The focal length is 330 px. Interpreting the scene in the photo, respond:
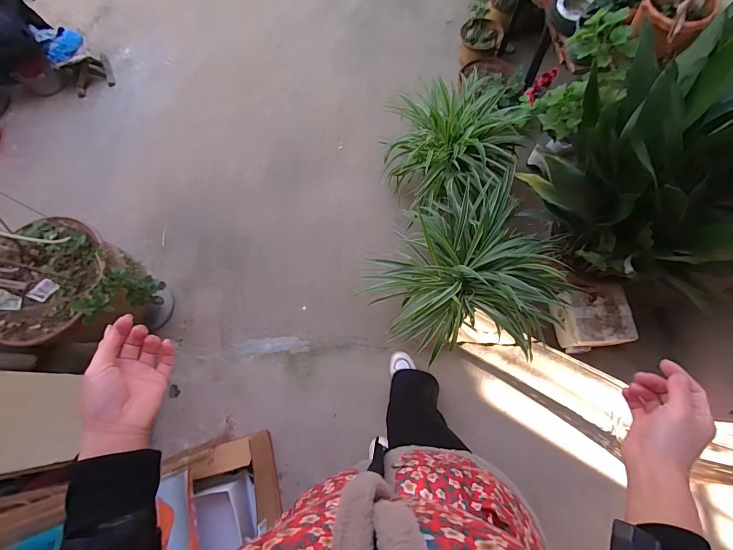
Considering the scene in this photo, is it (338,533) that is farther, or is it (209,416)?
(209,416)

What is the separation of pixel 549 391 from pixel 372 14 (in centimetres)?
220.0

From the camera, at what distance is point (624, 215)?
804 millimetres

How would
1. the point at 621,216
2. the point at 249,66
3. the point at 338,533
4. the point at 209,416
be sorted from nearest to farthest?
the point at 338,533
the point at 621,216
the point at 209,416
the point at 249,66

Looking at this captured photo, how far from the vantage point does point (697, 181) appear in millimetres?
764

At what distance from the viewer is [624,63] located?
3.355 feet

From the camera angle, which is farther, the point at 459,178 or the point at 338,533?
the point at 459,178

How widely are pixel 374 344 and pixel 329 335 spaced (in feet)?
0.678

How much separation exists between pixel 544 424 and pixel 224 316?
1375mm

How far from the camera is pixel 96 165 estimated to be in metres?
1.792

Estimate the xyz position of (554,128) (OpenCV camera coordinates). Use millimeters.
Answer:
(604, -472, 1076)

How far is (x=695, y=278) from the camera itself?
101.5 centimetres

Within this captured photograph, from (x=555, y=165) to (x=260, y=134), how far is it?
1492 mm

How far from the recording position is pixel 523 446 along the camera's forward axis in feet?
4.047

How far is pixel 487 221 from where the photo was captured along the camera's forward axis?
1151mm

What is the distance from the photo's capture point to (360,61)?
6.099 feet

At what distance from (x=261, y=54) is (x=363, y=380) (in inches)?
72.75

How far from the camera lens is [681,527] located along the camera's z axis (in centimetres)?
32.3

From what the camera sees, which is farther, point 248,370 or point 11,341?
point 248,370

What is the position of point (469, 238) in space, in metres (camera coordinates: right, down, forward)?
(0.371, -0.131, 1.203)

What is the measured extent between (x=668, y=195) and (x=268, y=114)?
5.819 ft

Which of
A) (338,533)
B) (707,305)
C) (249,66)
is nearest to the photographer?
(338,533)

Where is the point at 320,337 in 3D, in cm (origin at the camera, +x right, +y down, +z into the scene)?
(-20.4, 27.5, 147.8)
